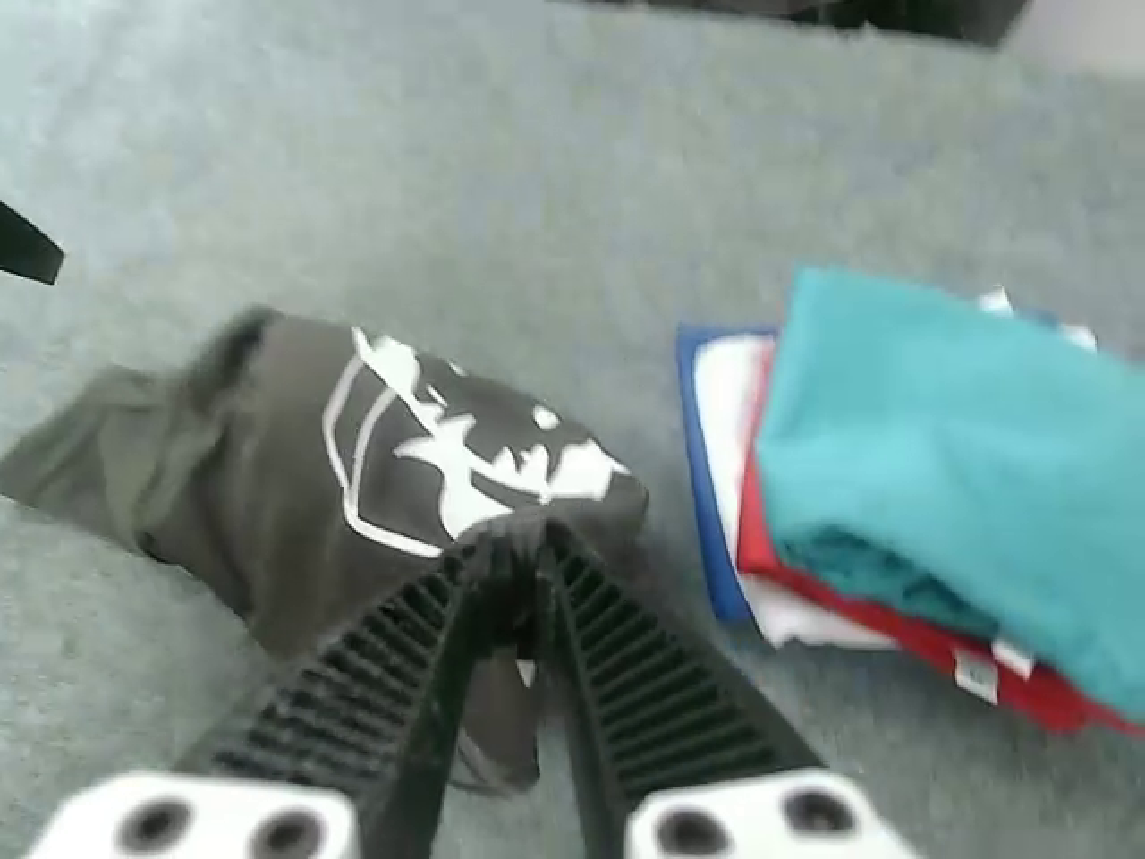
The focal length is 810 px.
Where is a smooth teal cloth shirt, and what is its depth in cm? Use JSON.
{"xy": [952, 455], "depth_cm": 28.0}
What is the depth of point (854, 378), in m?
0.314
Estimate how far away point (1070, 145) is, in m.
0.432
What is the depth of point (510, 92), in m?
0.438
